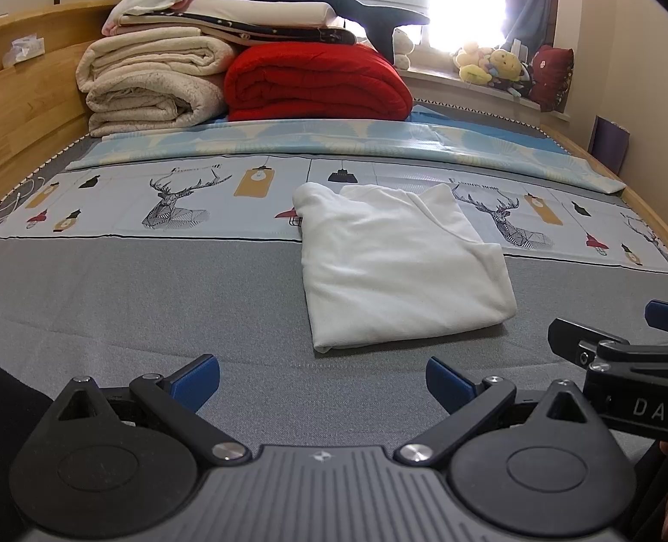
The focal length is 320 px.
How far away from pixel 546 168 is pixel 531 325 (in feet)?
2.354

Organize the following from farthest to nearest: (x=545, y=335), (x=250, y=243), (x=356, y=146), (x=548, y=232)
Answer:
1. (x=356, y=146)
2. (x=548, y=232)
3. (x=250, y=243)
4. (x=545, y=335)

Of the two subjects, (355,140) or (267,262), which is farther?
(355,140)

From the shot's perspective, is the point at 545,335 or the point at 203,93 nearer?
the point at 545,335

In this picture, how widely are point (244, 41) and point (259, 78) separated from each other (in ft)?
0.642

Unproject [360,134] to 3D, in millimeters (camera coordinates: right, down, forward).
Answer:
(73, -374, 821)

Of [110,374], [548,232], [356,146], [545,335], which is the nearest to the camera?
[110,374]

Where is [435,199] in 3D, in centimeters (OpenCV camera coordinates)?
(15.1, -10.7, 45.3)

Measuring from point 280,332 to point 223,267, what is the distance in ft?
0.444

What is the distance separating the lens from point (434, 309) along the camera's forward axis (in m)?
0.331

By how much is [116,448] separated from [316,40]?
3.592ft

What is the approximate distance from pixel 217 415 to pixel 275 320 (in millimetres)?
123

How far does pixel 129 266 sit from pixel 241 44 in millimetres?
854

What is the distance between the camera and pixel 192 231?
46.0 centimetres

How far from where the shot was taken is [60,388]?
0.238m

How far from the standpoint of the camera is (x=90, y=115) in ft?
2.839

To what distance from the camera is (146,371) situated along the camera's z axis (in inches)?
10.90

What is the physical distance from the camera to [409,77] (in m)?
1.238

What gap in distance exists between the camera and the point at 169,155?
27.46 inches

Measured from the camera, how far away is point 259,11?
0.750 meters

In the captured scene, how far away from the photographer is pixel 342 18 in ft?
2.869

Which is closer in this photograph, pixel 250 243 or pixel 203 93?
pixel 250 243

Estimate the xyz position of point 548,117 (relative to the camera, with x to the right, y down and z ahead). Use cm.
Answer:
(111.8, -80.8, 124.1)
